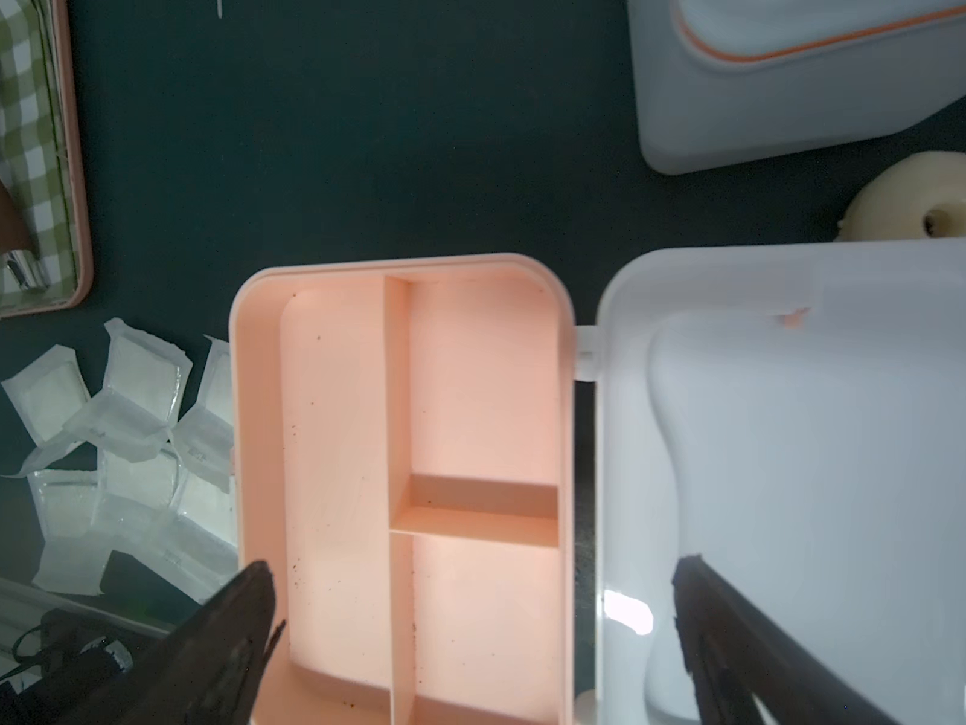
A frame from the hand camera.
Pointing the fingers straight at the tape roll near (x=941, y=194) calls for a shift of 24.2 centimeters right and 6.4 centimeters up.
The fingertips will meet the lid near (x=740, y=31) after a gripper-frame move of 8.6 centimeters right, 11.7 centimeters up and 9.7 centimeters forward.
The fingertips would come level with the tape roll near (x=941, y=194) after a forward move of 15.9 centimeters.
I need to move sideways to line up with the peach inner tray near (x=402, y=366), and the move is 3.2 centimeters left.
